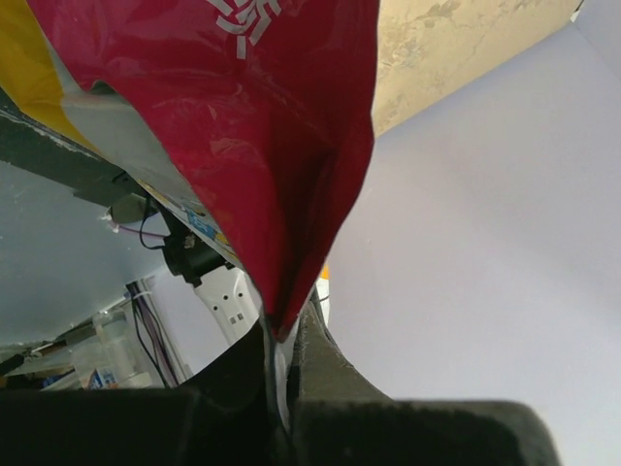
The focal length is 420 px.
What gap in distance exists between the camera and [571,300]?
2.405ft

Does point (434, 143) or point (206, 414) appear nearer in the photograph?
point (206, 414)

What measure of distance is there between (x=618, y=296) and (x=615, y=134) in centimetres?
30.2

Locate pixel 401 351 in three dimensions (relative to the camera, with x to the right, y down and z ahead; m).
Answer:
(0.169, 0.221, 0.771)

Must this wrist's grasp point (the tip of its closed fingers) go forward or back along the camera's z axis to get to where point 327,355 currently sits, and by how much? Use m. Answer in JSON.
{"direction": "back", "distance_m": 0.056}

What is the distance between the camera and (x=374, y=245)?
2.674 ft

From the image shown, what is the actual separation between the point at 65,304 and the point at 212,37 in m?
0.826

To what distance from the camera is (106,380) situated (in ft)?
3.344

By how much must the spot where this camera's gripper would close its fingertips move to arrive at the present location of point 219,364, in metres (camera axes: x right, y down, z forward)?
(-0.013, 0.002, -0.061)

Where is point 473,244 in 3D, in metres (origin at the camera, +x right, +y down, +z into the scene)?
(0.308, 0.021, 0.781)

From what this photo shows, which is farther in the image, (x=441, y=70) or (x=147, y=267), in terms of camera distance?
(x=147, y=267)

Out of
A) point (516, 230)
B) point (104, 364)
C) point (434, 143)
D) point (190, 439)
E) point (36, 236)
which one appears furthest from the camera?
point (104, 364)

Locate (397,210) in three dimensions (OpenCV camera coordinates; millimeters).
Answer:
(170, -45, 818)

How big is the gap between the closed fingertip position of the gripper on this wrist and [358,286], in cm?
67.1

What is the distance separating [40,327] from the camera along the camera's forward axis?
0.819 meters

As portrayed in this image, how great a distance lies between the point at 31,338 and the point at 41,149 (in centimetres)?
62.5

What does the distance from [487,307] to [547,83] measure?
0.455m

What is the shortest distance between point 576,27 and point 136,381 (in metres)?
1.162

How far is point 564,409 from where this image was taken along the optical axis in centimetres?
70.5

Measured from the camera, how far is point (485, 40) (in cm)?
68.4

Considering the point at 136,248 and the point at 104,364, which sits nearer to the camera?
the point at 136,248

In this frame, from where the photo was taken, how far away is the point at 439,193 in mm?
809

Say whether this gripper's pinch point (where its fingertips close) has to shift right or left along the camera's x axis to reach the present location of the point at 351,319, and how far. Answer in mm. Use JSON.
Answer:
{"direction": "right", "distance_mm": 85}

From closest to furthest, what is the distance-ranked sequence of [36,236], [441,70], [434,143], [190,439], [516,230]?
[190,439] → [36,236] → [441,70] → [516,230] → [434,143]

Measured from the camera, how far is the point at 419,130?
0.837 m

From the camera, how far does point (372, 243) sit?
816 mm

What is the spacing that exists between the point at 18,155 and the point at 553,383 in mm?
842
